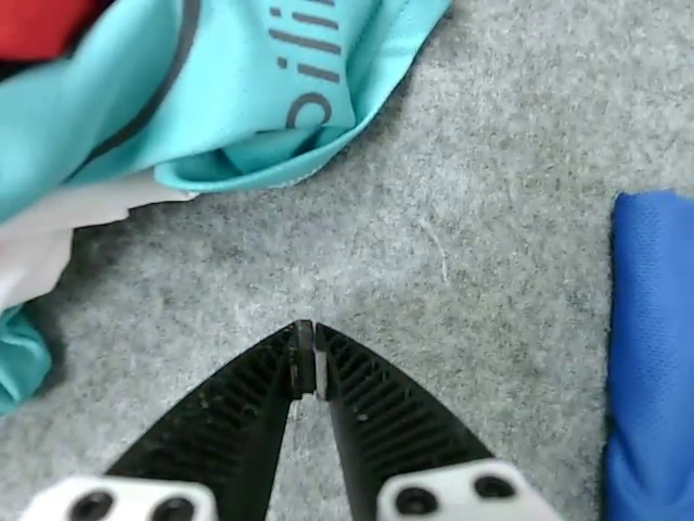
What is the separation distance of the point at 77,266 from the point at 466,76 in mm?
139

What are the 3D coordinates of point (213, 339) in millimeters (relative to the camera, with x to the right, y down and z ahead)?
(-37, 27, 153)

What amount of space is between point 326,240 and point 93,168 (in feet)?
0.231

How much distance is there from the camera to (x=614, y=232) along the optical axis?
0.163m

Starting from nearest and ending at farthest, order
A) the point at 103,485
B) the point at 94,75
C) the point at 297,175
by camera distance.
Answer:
1. the point at 103,485
2. the point at 94,75
3. the point at 297,175

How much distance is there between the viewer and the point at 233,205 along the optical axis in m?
0.157

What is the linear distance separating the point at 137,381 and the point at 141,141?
76 mm

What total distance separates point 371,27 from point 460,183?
56 millimetres

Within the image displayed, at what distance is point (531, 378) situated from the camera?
0.160m

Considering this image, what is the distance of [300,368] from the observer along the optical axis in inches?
4.78

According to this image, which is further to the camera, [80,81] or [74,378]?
[74,378]

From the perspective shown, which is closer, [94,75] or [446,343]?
[94,75]

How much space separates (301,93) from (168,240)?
0.067m

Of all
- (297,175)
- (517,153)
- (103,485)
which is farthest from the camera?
(517,153)

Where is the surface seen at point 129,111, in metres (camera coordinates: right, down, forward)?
(-0.045, -0.031, 0.108)

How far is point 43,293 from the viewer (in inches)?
5.43

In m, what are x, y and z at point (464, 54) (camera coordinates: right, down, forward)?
(0.044, -0.067, 0.166)

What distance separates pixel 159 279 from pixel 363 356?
0.241 feet

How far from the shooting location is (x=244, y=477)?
0.081 metres

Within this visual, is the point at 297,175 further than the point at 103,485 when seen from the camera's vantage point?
Yes

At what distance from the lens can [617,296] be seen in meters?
0.158

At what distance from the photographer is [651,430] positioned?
0.145 meters

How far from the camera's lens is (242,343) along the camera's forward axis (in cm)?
15.4
